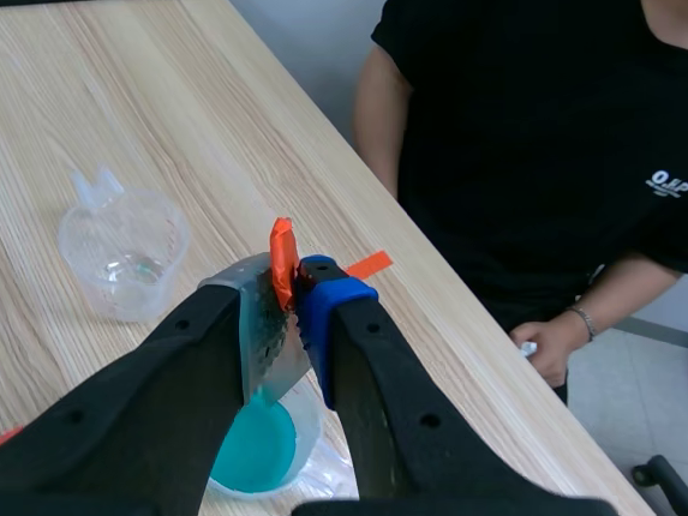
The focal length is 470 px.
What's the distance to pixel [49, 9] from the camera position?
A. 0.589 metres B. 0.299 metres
A.
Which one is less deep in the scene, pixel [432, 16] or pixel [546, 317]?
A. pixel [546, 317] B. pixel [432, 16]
B.
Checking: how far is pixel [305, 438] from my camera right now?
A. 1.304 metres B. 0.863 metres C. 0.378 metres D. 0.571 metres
C.
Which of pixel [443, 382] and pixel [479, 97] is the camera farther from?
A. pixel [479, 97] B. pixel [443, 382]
A.
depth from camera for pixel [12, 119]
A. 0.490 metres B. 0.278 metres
A.
